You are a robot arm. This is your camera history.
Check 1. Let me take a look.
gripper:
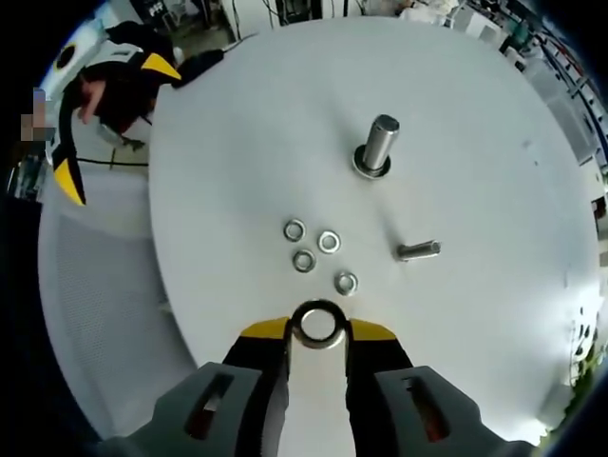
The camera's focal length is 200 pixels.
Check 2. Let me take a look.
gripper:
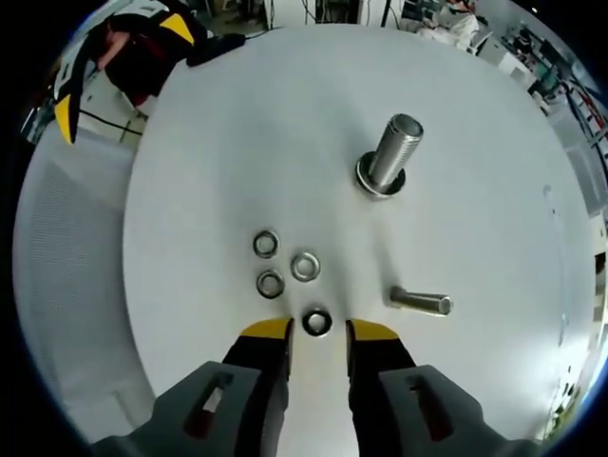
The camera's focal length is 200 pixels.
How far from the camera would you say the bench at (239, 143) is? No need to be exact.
About 16 cm from the camera.
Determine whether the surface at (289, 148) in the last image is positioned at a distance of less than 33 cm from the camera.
Yes.
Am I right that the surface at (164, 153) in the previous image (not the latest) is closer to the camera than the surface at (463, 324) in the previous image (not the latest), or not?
No.
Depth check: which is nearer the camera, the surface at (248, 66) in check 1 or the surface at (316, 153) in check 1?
The surface at (316, 153) in check 1.
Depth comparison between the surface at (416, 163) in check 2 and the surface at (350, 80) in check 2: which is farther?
It's the surface at (350, 80) in check 2.
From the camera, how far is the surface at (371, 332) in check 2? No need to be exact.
Around 9 cm.
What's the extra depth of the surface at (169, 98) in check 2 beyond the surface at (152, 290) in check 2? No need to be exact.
Around 6 cm deeper.
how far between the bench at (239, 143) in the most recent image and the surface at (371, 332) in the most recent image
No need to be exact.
Roughly 17 cm in a straight line.
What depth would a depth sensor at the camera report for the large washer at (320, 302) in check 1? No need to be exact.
The large washer at (320, 302) in check 1 sits about 13 cm away.
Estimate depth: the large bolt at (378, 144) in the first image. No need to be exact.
I'd estimate 13 cm.
